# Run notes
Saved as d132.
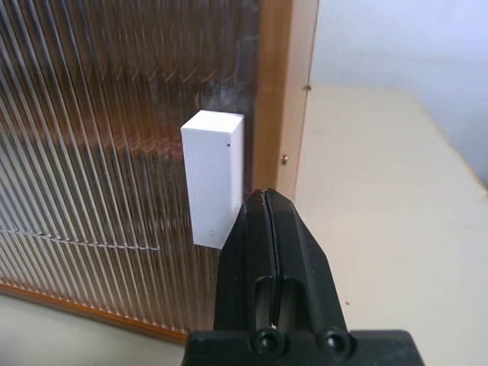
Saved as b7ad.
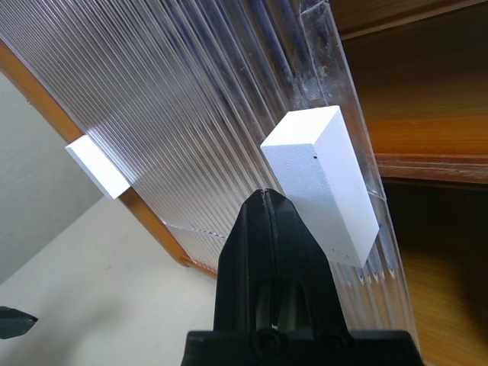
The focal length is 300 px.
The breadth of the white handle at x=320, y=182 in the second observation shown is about 0.9 inches.
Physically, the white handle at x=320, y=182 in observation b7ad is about 2.1 inches in length.
